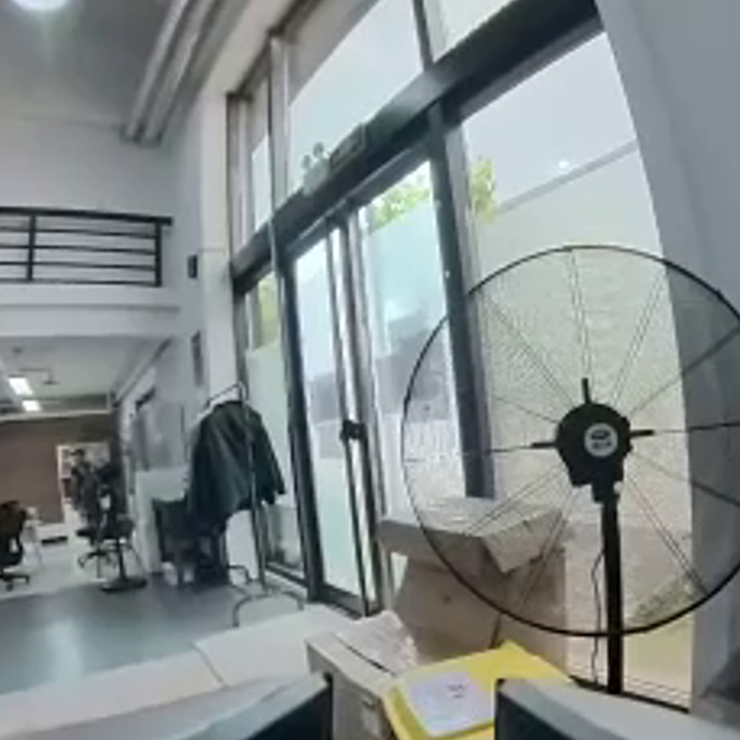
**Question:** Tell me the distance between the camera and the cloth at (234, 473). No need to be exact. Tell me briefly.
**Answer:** Looks like 10 feet.

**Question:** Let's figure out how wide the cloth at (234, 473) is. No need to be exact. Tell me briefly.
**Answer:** roughly 2 feet

